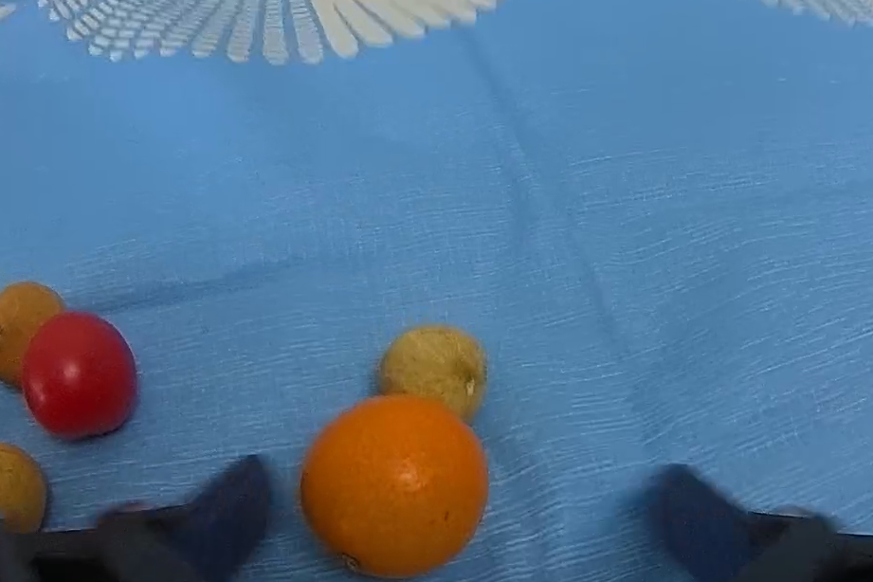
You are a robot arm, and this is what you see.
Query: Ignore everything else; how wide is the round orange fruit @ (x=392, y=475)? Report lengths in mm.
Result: Something like 34 mm.
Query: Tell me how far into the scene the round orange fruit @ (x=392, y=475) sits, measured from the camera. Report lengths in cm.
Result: Looks like 12.1 cm.
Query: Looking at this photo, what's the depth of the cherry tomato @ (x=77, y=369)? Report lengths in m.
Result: The camera is 0.142 m from the cherry tomato @ (x=77, y=369).
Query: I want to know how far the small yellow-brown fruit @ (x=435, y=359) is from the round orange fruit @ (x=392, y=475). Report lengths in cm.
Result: Best guess: 3.6 cm.
